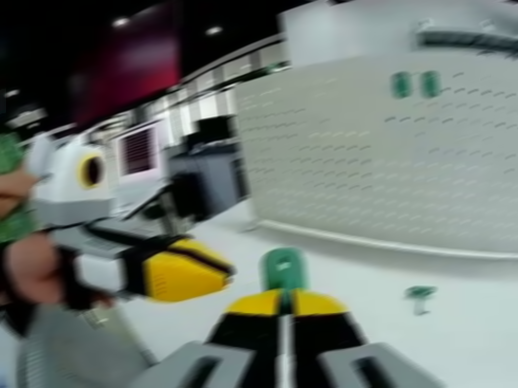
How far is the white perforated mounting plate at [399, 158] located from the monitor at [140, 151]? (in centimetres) 84.9cm.
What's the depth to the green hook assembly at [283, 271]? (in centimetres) 12.9cm.
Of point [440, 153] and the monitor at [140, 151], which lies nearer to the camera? Point [440, 153].
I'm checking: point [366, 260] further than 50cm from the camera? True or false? False.
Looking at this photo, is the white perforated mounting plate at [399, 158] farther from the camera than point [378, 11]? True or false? False.
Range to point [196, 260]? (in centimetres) 15.1cm.
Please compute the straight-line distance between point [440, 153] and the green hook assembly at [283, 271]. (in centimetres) 33.7cm.
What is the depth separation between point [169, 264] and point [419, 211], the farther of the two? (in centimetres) 21.6cm.
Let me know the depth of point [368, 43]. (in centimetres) 199.2cm.
